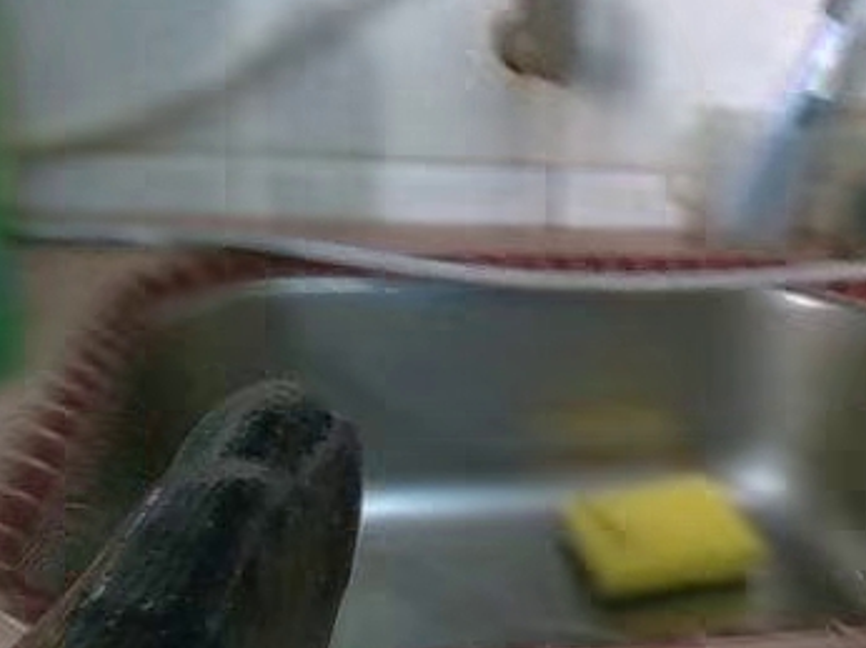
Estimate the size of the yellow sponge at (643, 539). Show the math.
Real span ≈ 10.1 cm
Edge pixels: (575, 549), (749, 524)
Span in pixels = √((749 − 575)² + (549 − 524)²) = 176 px
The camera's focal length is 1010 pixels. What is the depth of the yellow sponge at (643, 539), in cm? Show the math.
Distance from the camera = focal length × real span ÷ span in pixels = 1010 × 10.1 ÷ 176 = 58.0 cm
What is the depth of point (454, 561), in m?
0.557
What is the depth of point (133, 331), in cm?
44.3
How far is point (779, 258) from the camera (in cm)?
60.4
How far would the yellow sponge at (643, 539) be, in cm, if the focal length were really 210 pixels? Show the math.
Distance from the camera = focal length × real span ÷ span in pixels = 210 × 10.1 ÷ 176 = 12.1 cm
